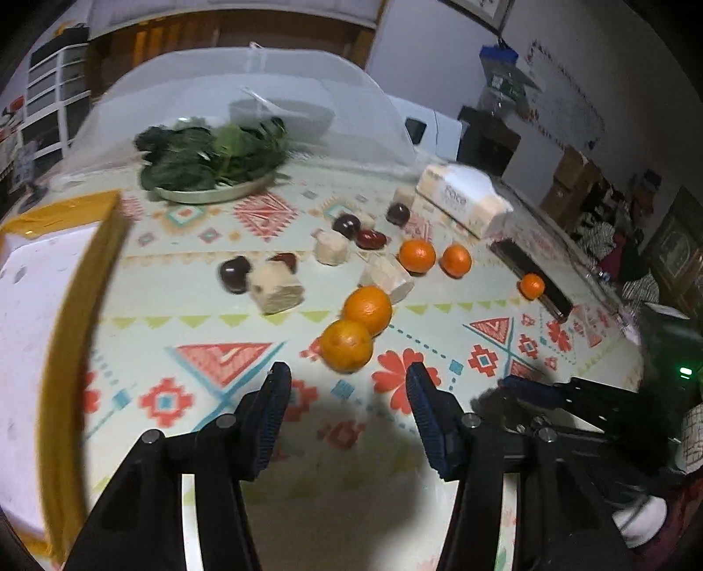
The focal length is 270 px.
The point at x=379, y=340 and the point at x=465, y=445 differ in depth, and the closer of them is the point at x=465, y=445.
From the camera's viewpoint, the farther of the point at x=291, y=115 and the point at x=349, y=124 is the point at x=349, y=124.
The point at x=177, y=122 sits 383 mm from the camera.
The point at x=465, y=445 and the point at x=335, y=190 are 347 mm apart.
